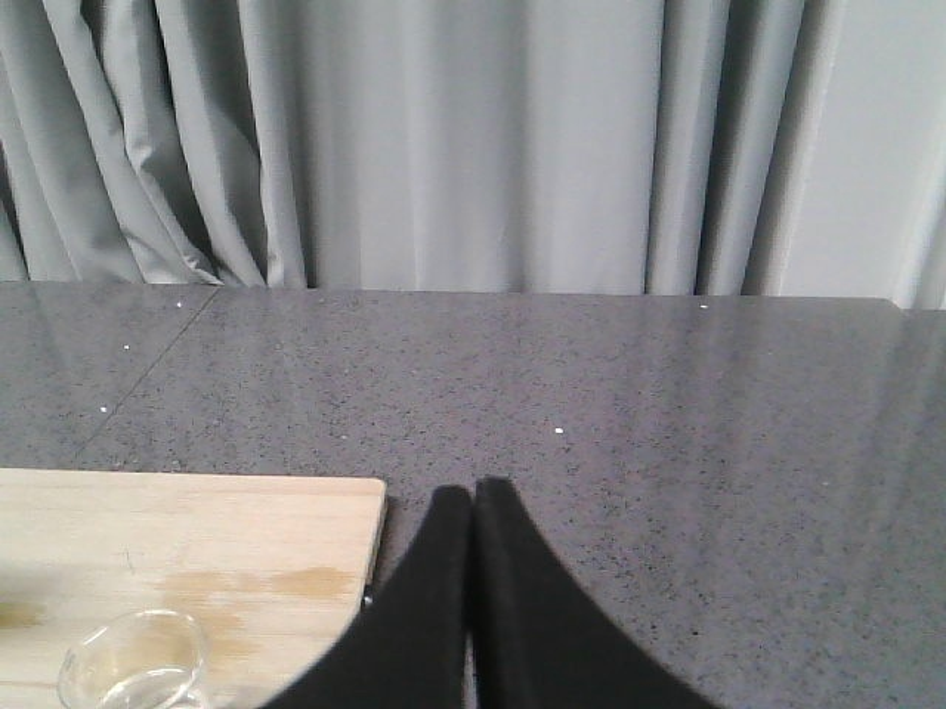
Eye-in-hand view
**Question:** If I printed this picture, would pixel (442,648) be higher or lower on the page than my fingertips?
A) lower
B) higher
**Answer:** A) lower

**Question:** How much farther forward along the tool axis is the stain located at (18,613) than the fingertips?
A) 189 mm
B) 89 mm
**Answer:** A) 189 mm

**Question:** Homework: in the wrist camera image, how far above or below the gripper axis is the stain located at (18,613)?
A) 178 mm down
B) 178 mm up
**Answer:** A) 178 mm down

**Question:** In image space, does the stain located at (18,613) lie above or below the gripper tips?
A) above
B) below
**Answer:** B) below

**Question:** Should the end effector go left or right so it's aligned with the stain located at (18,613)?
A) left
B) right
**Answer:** A) left

